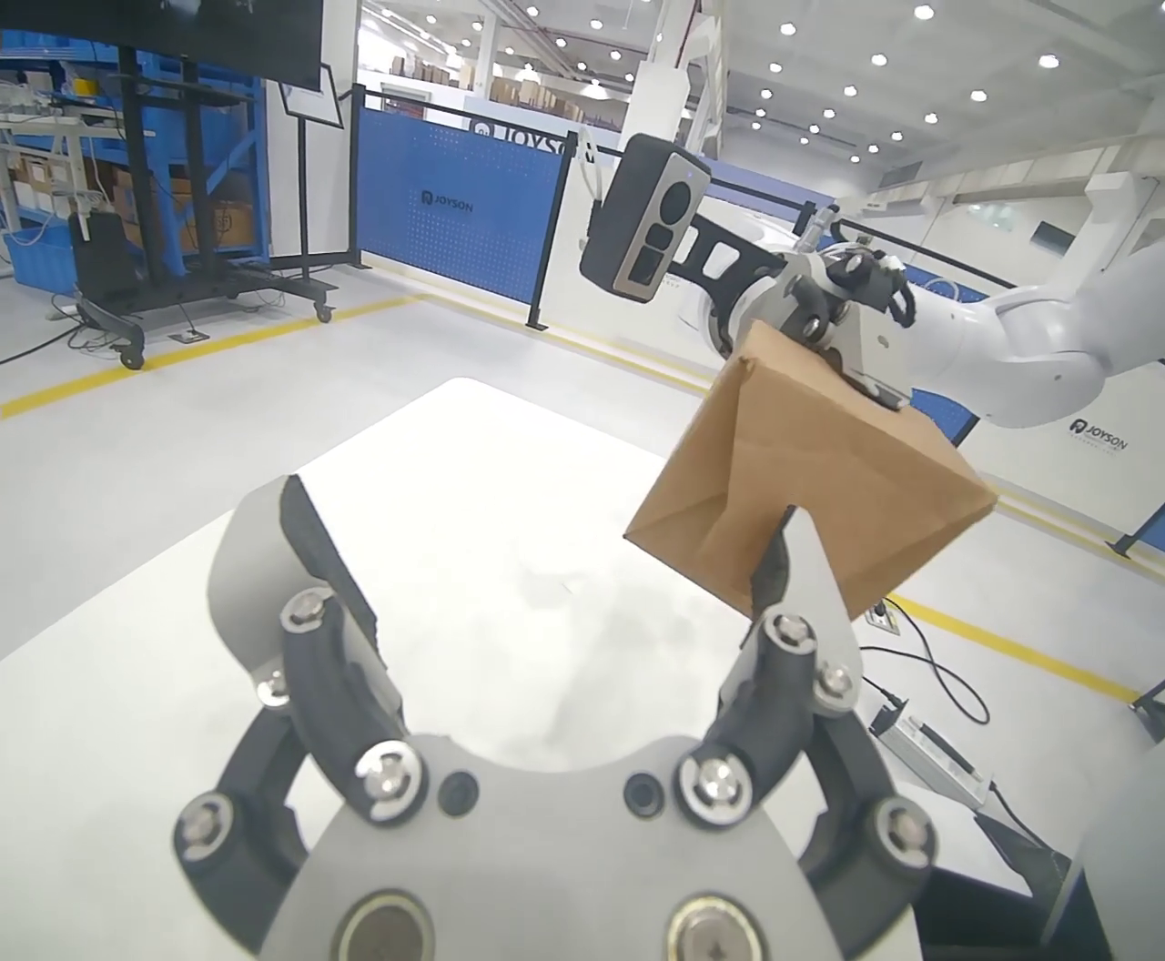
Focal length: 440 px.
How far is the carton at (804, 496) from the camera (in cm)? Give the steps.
True size ≈ 7.9 cm
Endpoints: (688, 427), (921, 567)
Size in pixels = √((921 − 688)² + (567 − 427)²) = 272 px
Depth = focal length × true size / size in pixels = 440 × 7.9 / 272 = 12.8 cm
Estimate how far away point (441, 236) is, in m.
3.046
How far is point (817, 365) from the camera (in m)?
0.153
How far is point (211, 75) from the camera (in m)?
1.524
